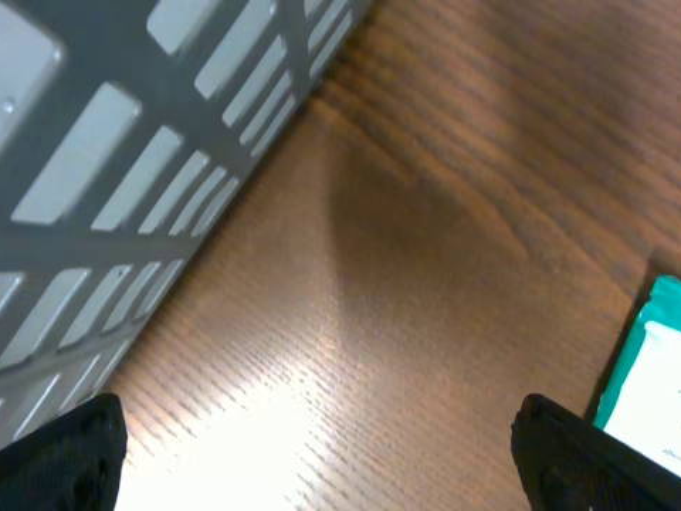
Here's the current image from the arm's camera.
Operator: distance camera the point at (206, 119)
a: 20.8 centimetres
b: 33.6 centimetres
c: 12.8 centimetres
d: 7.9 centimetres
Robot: c
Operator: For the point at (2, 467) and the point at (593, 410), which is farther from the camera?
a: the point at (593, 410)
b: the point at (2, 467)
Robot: a
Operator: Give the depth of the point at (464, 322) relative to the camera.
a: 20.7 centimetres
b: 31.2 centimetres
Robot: a
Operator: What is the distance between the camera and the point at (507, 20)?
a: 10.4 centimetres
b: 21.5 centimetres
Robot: b
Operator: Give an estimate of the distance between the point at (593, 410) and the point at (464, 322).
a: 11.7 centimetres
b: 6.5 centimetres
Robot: b
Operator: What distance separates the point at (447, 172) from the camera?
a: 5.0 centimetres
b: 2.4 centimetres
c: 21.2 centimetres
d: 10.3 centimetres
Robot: c
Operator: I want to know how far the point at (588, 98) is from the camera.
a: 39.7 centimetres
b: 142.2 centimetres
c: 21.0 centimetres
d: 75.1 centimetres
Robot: c
